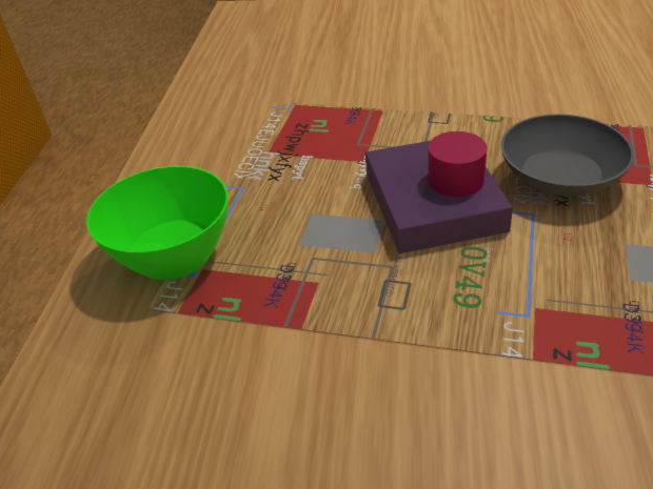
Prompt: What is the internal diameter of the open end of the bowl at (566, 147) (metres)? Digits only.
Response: 0.09

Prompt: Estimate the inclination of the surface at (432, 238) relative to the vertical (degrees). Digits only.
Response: 0

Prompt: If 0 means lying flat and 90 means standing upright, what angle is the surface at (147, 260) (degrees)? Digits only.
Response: 73

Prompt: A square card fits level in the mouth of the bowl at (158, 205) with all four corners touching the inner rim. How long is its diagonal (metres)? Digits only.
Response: 0.09

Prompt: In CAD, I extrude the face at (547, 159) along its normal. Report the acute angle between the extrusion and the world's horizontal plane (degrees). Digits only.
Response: 90

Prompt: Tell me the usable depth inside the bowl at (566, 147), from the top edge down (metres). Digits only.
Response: 0.02

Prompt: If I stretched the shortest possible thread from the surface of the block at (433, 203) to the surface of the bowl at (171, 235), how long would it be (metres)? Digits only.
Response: 0.10

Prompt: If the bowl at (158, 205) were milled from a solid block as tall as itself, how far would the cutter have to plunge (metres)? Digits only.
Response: 0.04

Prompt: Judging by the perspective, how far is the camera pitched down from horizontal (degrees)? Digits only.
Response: 41

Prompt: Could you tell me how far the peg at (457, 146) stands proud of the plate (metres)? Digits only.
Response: 0.03

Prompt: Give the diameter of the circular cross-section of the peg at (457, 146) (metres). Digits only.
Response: 0.04

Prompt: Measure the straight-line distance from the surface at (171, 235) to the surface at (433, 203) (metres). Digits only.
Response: 0.18

